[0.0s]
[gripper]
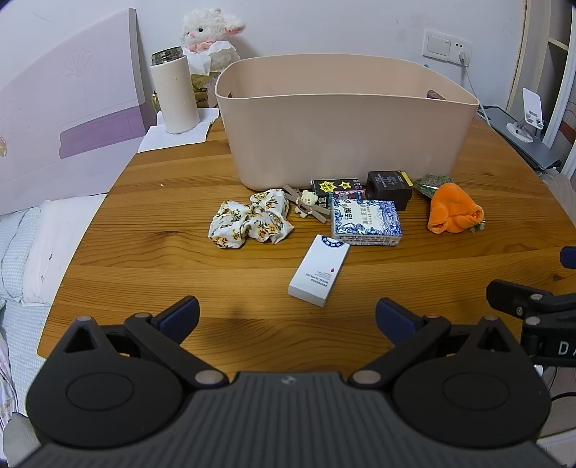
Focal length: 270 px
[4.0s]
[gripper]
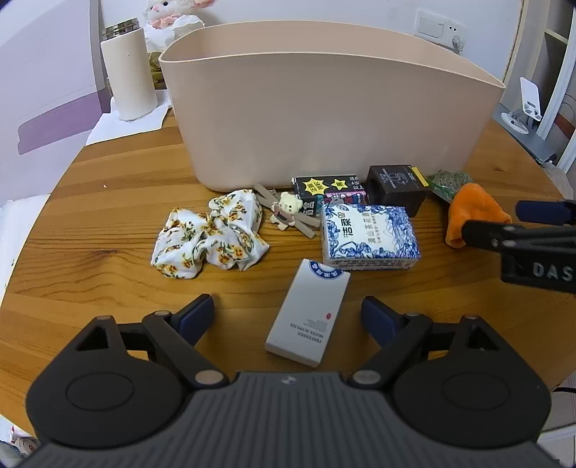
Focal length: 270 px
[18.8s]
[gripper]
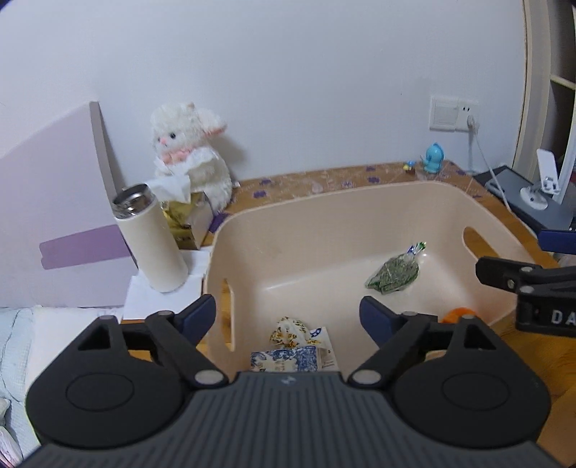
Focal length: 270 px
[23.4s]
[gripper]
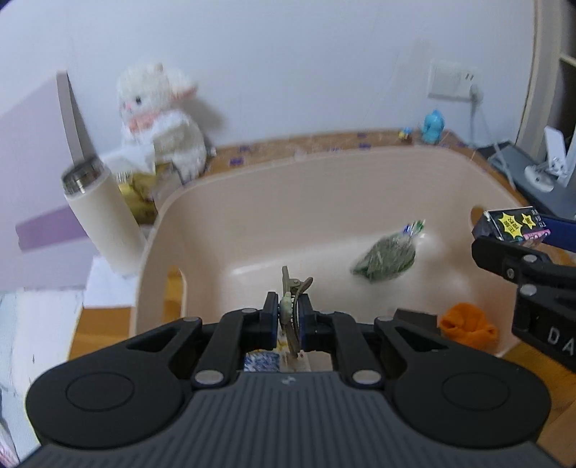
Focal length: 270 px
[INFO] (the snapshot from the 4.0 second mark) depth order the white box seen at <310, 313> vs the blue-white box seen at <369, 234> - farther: the blue-white box
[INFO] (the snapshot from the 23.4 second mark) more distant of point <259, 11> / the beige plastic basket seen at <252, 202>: point <259, 11>
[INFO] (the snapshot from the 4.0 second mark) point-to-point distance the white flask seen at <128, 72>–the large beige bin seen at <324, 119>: 30.4 centimeters
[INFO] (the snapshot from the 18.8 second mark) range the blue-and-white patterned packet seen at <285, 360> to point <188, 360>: 17.8 centimeters
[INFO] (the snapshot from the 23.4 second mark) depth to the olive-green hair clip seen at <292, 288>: 15.0 centimeters
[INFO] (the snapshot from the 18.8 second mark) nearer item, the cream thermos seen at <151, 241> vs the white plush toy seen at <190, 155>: the cream thermos
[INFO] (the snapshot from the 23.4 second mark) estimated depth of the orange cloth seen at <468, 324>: 20.9 centimeters
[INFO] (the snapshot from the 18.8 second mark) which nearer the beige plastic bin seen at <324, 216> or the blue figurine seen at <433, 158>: the beige plastic bin
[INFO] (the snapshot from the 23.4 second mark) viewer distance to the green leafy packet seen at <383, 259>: 26.9 centimeters
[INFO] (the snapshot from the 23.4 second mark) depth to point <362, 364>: 6.5 centimeters
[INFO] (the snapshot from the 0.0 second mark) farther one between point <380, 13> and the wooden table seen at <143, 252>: point <380, 13>
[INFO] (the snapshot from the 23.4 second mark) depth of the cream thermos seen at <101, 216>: 24.6 centimeters
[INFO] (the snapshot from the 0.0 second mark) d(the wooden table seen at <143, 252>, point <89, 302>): 8.4 centimeters
